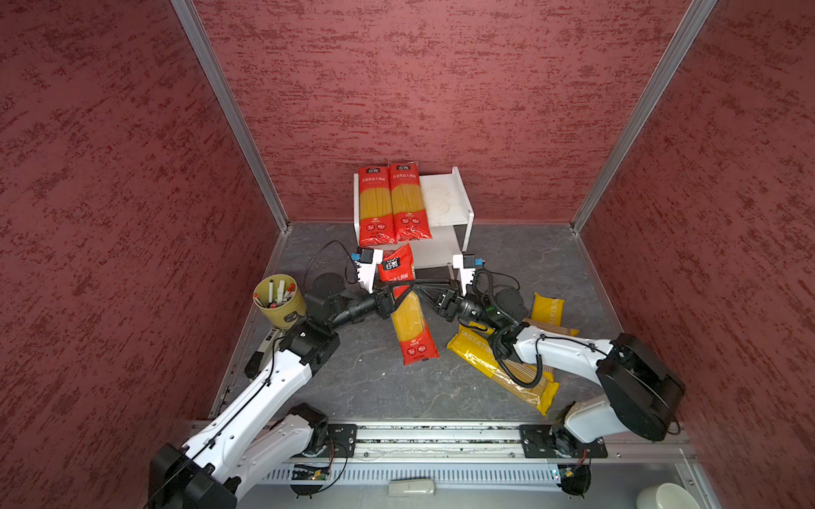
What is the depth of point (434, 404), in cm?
81.3
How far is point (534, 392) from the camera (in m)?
0.804
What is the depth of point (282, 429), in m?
0.596
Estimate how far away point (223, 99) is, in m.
0.867
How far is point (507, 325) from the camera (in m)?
0.613
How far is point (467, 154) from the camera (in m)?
1.015
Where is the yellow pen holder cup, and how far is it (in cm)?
(271, 292), 89.7 cm
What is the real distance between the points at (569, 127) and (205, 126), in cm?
103.8
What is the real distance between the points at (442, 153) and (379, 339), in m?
0.628
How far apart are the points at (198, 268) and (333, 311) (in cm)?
47.3
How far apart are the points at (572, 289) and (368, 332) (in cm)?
69.6
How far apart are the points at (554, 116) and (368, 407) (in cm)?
98.6
